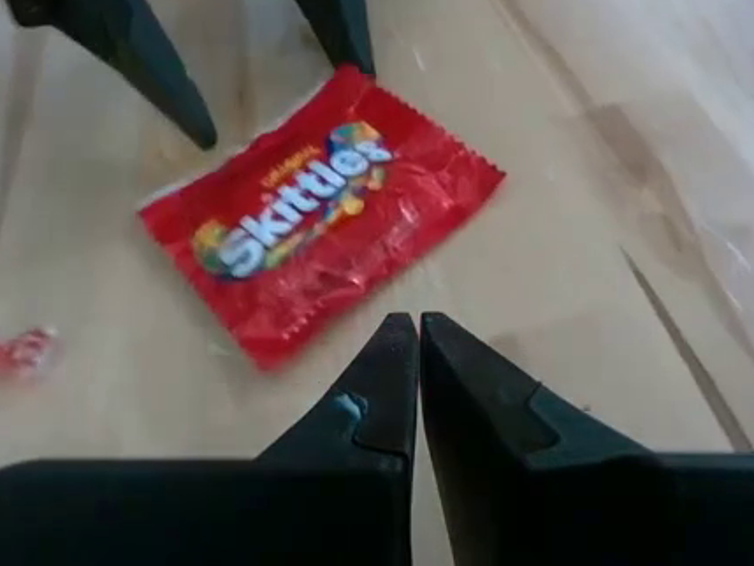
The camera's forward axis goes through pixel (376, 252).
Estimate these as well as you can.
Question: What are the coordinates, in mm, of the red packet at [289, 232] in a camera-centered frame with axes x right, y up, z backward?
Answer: (-22, 4, -157)

